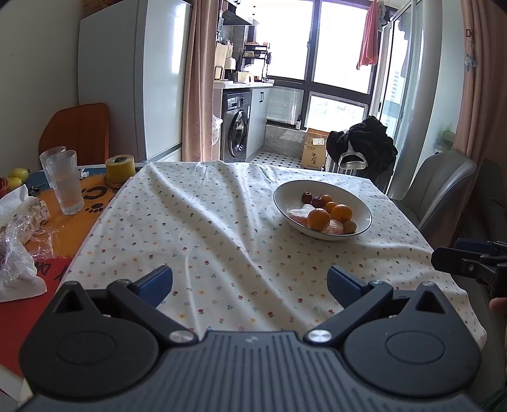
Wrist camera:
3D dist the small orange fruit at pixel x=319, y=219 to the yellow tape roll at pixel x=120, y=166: 47.9cm
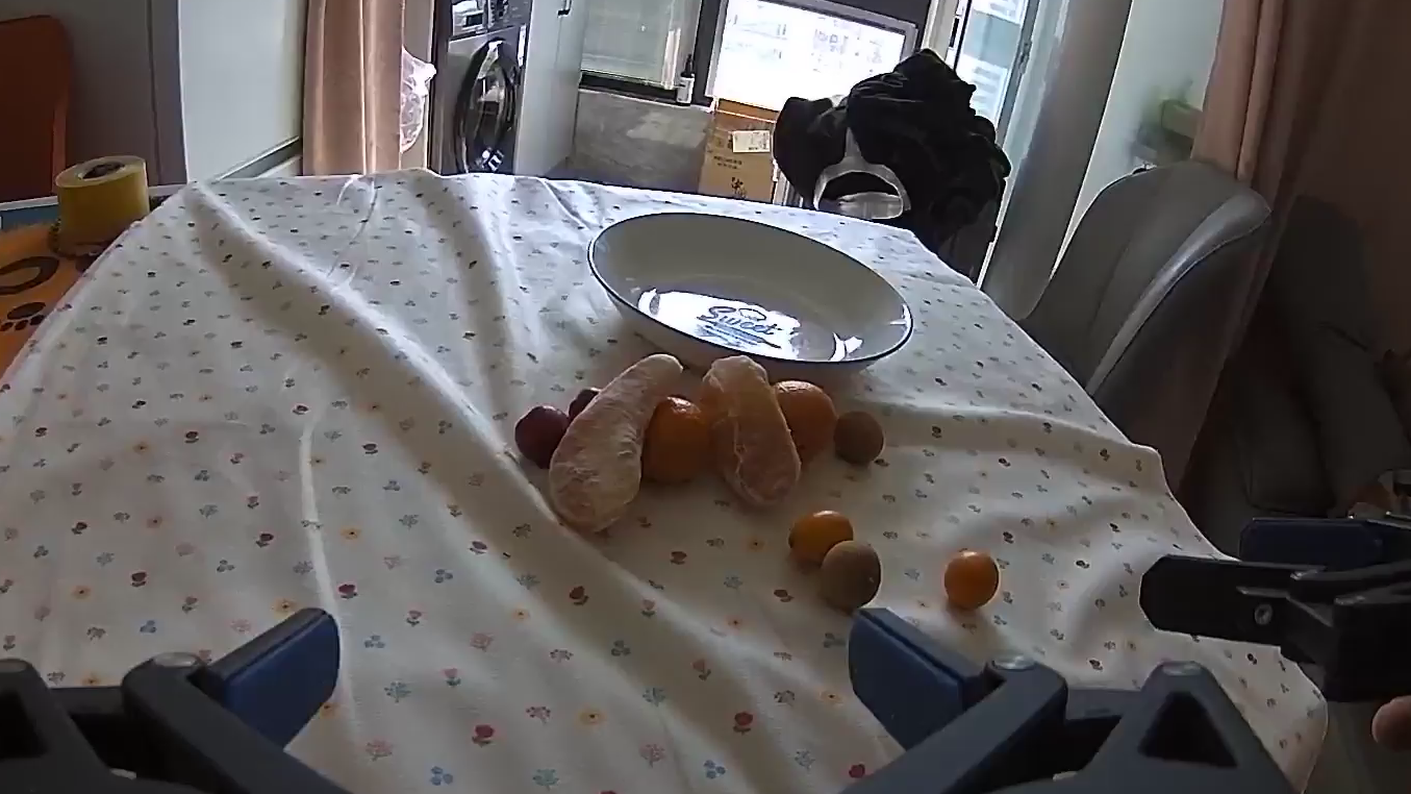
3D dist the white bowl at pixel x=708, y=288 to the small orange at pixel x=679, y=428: 20.7cm
